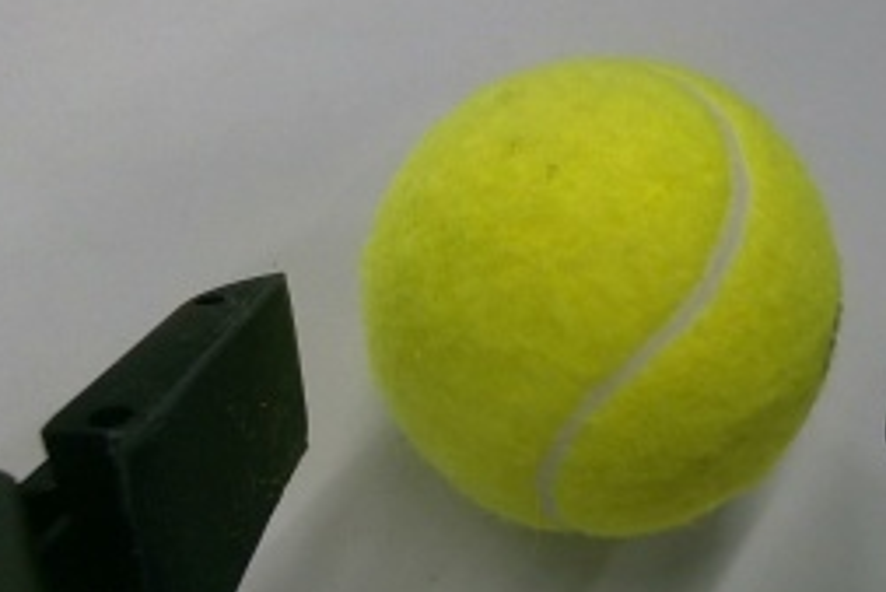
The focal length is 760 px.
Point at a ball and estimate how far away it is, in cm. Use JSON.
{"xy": [604, 296], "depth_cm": 7.9}
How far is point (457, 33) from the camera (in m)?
0.178
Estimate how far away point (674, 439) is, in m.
0.084
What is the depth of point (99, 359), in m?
0.127
